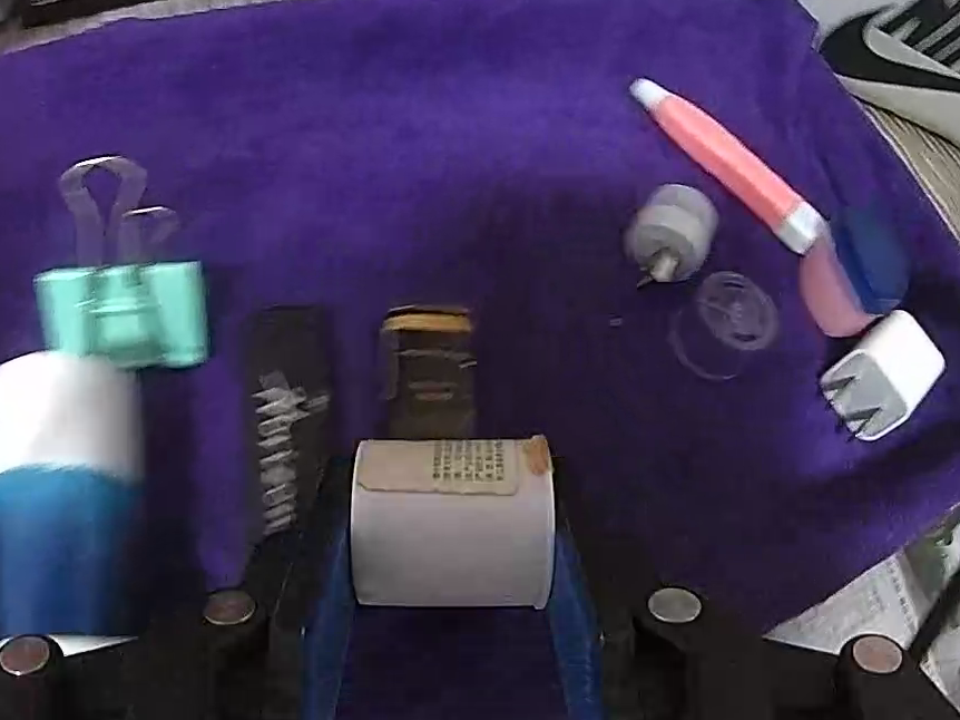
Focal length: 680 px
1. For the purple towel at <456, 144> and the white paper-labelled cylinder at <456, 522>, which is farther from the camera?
Probably the purple towel.
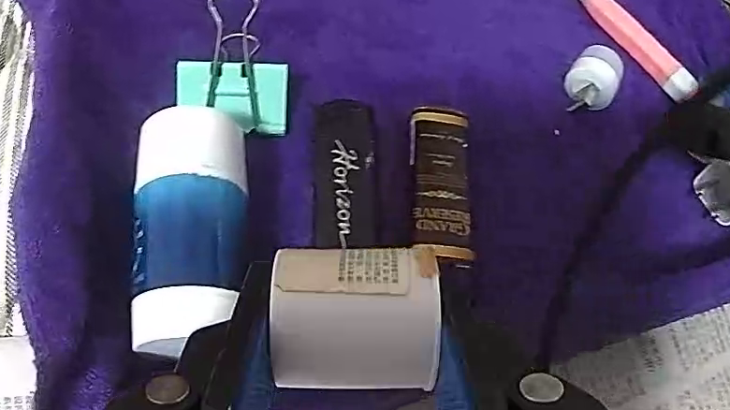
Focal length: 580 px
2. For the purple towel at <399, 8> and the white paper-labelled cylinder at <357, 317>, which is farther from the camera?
Probably the purple towel.
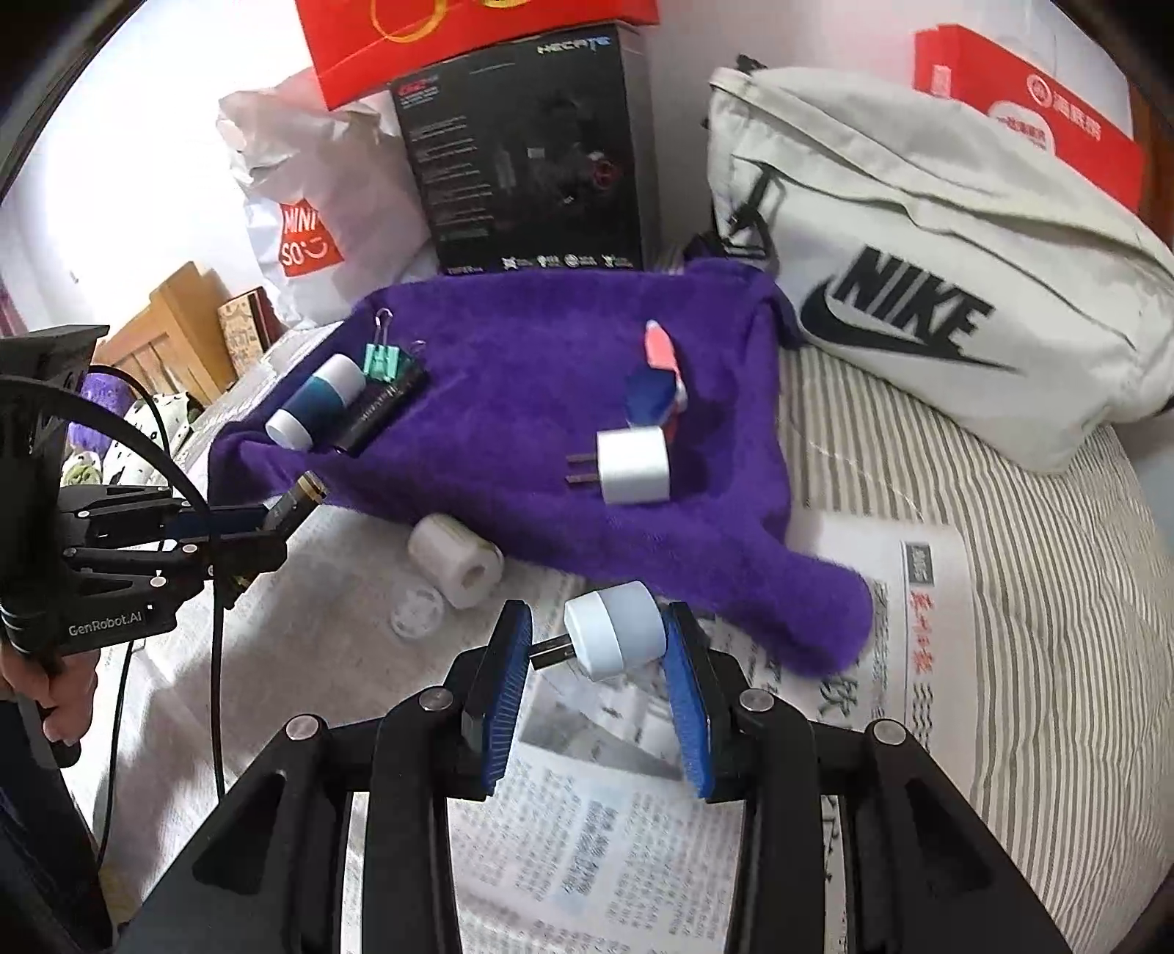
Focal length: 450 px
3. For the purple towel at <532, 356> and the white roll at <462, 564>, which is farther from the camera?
Probably the purple towel.
